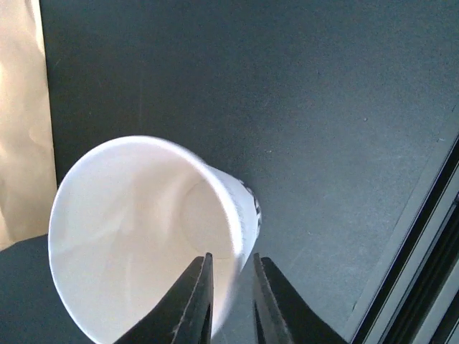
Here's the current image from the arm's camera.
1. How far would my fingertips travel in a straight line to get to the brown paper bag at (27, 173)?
roughly 0.205 m
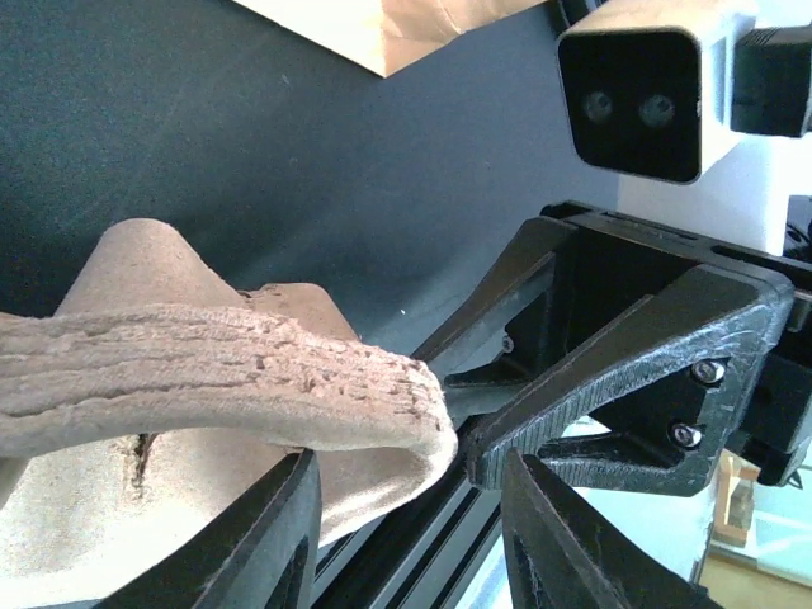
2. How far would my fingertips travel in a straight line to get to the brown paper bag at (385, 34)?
roughly 0.186 m
